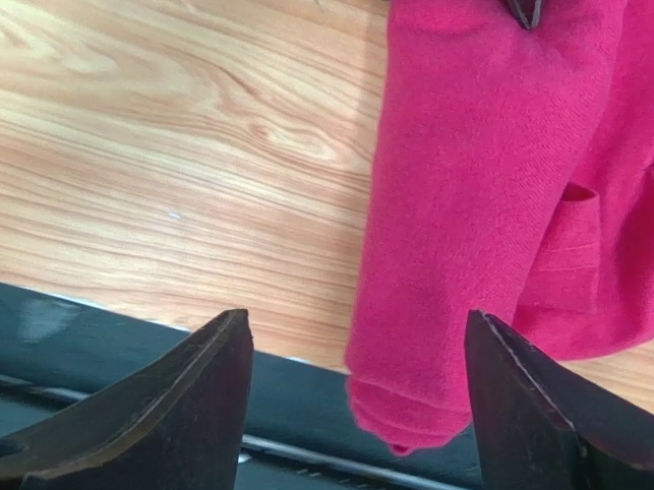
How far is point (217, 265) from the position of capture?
0.232m

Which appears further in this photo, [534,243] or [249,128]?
[249,128]

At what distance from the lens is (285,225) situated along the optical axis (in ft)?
0.759

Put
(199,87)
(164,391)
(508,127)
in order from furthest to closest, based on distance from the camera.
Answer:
(199,87) → (508,127) → (164,391)

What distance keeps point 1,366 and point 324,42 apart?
169 mm

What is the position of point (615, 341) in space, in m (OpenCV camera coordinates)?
(0.103, 0.034, 0.227)

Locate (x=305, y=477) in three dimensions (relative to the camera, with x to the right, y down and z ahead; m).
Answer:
(-0.007, 0.084, 0.237)

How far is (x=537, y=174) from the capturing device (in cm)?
18.1

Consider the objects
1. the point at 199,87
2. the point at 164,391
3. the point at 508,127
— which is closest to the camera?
the point at 164,391

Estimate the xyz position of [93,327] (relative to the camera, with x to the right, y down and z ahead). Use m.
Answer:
(-0.087, 0.031, 0.248)

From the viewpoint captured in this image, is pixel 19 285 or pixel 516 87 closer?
pixel 516 87

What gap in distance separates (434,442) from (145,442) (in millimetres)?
121

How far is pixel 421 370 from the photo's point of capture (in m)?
0.178

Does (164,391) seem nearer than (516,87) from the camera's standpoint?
Yes

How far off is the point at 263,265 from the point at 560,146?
0.107 m

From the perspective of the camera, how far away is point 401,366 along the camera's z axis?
0.588 ft

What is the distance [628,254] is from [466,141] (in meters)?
0.087

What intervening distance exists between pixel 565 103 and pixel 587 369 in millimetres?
106

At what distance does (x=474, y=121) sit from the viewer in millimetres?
181

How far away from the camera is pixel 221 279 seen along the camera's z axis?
23.2 centimetres

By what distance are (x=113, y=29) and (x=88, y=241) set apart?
7.2 centimetres

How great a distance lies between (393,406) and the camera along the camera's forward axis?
185mm

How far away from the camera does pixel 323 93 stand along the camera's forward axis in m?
0.228
